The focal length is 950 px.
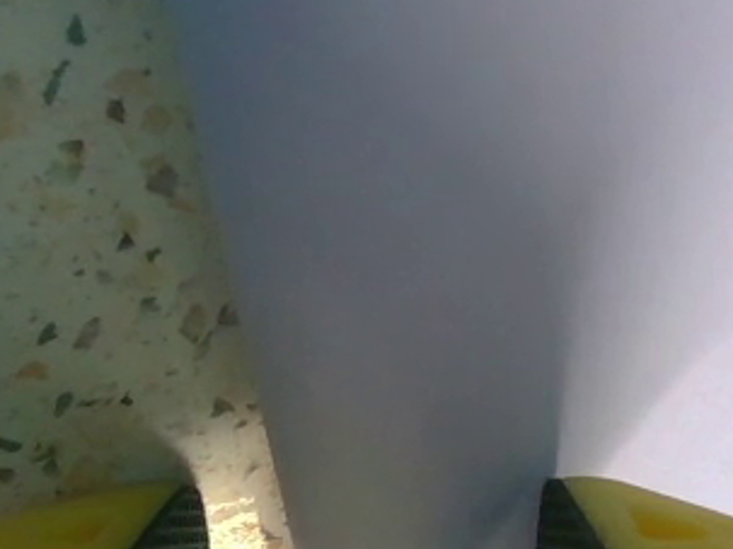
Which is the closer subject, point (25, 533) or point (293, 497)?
point (25, 533)

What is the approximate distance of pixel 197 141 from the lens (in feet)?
0.247

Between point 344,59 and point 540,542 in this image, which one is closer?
point 344,59

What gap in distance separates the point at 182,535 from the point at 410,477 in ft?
0.078

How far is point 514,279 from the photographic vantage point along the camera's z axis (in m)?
0.093

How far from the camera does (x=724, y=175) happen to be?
10.0cm

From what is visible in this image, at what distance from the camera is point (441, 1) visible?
77mm

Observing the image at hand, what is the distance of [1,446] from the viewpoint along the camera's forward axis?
0.082m

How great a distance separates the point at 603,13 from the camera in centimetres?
8.4

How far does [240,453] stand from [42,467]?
1.8cm

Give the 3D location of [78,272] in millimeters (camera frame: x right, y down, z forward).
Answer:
(-24, 0, 77)

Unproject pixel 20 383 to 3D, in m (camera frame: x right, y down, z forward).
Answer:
(-0.029, 0.009, 0.080)

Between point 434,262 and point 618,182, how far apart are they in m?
0.021

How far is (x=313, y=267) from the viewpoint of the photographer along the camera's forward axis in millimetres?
84

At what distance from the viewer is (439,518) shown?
10.4 cm

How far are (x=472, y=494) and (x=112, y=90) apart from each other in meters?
0.059

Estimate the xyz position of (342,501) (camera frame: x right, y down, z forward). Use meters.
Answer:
(-0.003, 0.023, 0.099)

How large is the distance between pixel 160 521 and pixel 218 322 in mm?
17

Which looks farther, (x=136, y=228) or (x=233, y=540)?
(x=233, y=540)

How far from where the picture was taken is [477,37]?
0.080 metres

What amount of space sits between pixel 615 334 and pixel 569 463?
1.7 cm
